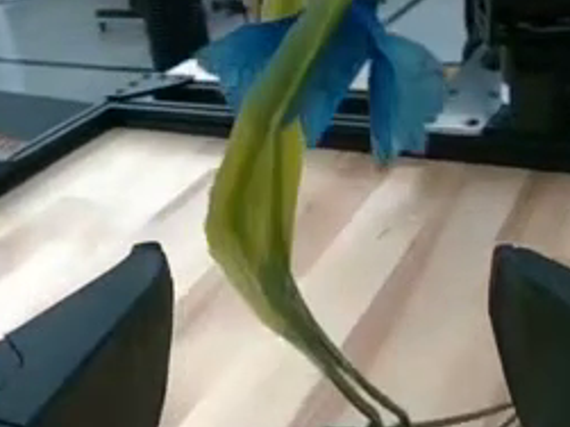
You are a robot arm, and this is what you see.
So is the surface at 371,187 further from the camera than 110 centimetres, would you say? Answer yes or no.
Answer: No
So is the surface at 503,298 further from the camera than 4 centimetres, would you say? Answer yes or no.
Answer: Yes
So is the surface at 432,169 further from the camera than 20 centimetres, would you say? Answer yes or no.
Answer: Yes
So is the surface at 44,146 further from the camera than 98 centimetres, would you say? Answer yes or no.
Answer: No
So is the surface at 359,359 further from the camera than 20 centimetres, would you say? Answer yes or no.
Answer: Yes
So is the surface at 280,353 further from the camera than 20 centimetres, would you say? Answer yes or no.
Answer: Yes
